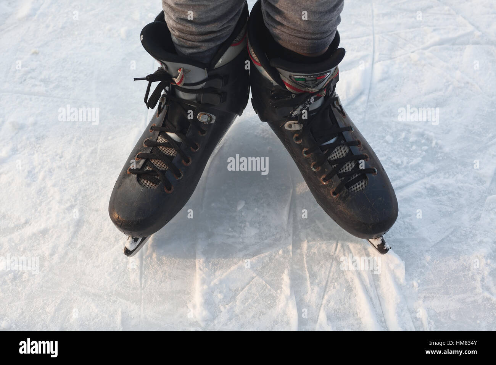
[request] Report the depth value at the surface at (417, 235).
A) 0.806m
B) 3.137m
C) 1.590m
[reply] A) 0.806m
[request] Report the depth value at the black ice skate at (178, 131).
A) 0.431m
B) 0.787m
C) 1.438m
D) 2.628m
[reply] B) 0.787m
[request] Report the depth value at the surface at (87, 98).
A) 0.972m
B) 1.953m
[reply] A) 0.972m
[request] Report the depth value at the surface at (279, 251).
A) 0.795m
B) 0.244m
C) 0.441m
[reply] A) 0.795m
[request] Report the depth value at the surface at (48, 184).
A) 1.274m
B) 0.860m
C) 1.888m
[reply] B) 0.860m
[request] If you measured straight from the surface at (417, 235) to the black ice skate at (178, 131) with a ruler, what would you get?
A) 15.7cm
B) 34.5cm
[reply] B) 34.5cm
